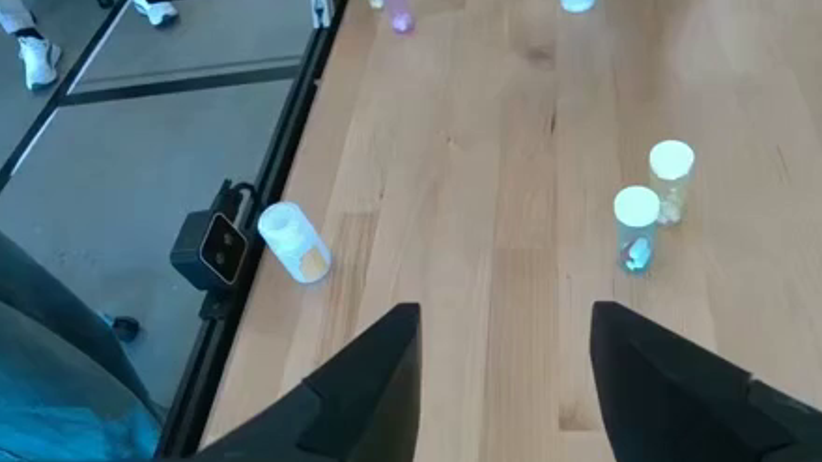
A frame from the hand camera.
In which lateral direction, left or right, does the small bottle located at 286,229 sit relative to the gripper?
left
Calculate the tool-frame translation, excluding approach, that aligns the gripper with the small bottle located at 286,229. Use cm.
left by 13.4 / down by 9.8
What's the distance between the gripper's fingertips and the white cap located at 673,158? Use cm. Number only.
30.3
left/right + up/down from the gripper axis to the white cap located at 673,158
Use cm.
right by 12.2 / down by 4.1
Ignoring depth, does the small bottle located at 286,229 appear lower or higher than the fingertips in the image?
higher
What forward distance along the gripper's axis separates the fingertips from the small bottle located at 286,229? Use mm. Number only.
296
